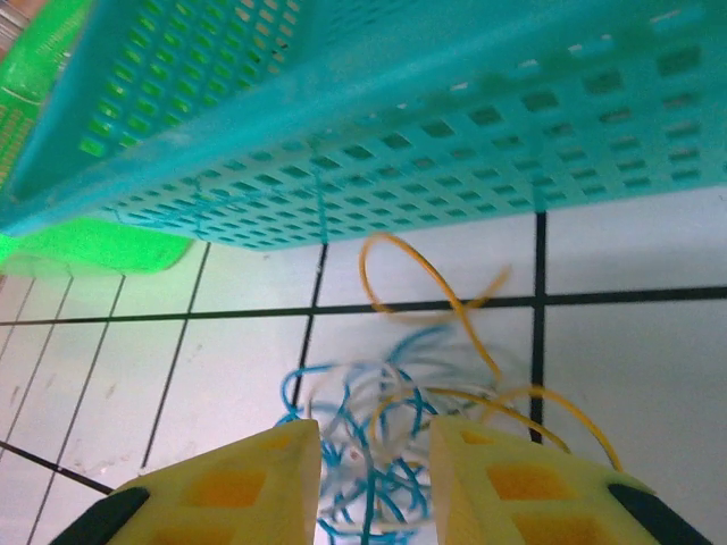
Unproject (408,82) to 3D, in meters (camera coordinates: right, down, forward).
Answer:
(0.006, -0.026, 0.061)

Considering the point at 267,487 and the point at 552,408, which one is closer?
the point at 267,487

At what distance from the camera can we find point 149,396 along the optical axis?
0.256m

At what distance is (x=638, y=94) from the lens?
8.0 centimetres

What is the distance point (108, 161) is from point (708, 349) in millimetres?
162

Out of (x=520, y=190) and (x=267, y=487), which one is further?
(x=520, y=190)

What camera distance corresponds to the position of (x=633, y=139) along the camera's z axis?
97mm

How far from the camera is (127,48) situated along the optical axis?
21.0 centimetres

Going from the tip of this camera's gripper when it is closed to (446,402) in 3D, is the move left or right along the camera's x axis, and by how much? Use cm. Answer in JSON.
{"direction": "right", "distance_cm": 2.6}

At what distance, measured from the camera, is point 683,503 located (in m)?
0.107

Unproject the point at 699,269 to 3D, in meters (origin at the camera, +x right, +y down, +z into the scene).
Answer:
(0.093, -0.002, 0.122)

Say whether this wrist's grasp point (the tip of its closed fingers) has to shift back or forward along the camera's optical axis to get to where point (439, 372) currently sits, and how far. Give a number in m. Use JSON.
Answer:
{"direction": "forward", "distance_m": 0.063}

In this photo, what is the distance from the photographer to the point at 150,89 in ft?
0.705

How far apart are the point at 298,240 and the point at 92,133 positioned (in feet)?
0.330

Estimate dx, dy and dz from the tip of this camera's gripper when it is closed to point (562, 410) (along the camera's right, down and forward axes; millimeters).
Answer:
(56, 4, 36)

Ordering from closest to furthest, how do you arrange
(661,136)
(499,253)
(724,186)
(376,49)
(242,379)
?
(376,49)
(661,136)
(724,186)
(499,253)
(242,379)

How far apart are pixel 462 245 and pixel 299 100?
0.363 feet

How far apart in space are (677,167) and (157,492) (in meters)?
0.132

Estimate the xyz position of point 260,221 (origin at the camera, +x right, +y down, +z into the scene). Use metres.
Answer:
(-0.039, -0.021, 0.173)

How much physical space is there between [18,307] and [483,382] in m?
0.494

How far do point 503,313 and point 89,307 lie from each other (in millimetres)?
330

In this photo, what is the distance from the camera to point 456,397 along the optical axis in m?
0.150

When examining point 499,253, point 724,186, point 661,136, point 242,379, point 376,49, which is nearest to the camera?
point 376,49

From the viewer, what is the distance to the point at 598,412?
0.124 m

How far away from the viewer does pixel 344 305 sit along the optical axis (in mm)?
194

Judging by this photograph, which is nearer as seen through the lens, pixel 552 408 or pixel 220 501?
pixel 220 501

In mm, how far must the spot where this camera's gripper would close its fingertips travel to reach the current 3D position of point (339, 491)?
82
